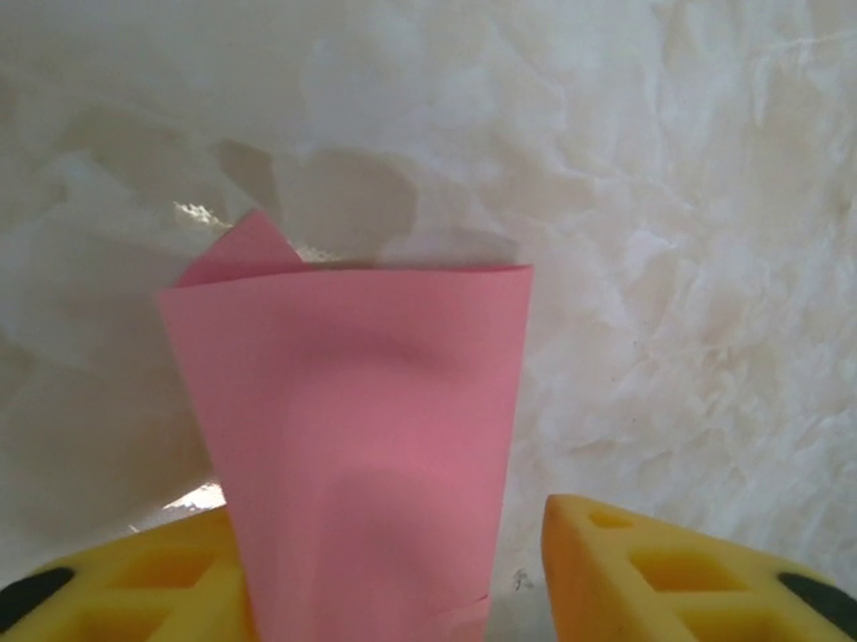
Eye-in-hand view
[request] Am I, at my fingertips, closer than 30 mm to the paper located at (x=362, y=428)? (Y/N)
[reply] Y
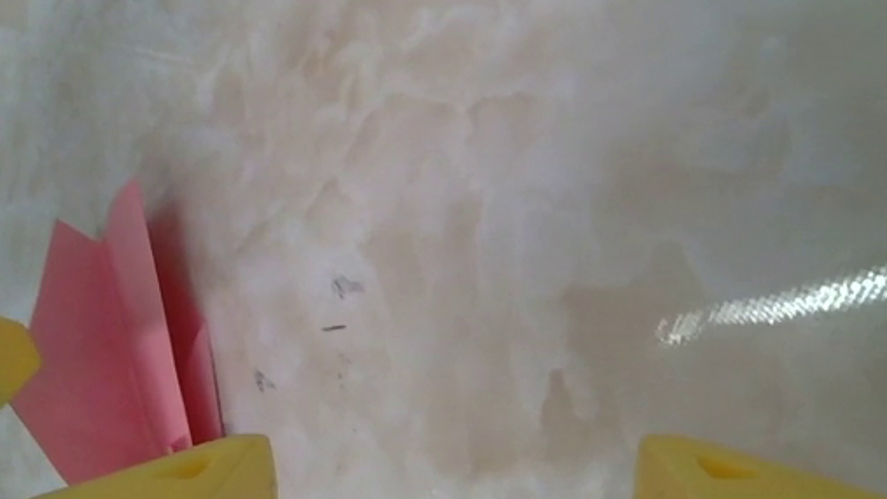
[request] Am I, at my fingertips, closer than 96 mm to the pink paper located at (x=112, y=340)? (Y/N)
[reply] N
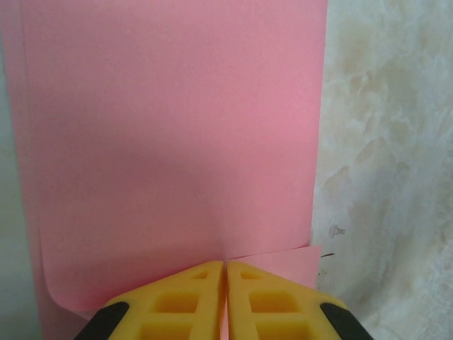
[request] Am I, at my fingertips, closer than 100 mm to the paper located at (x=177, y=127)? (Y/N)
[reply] Y
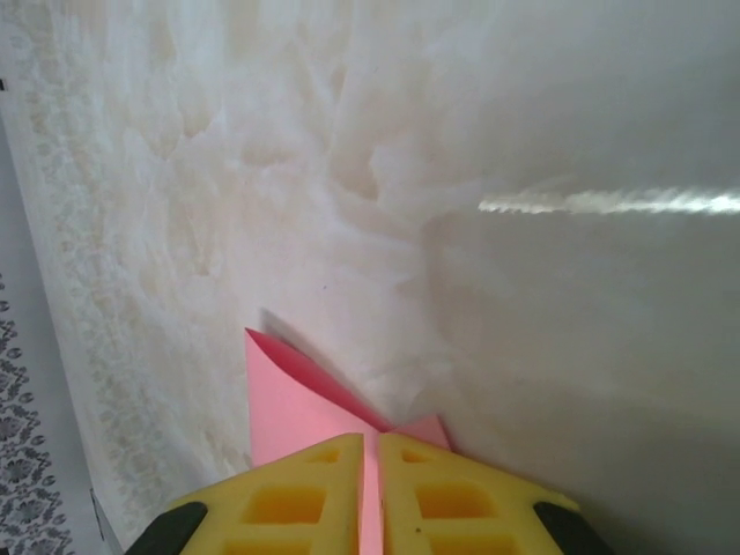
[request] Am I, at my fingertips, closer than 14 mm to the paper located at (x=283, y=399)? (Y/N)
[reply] N
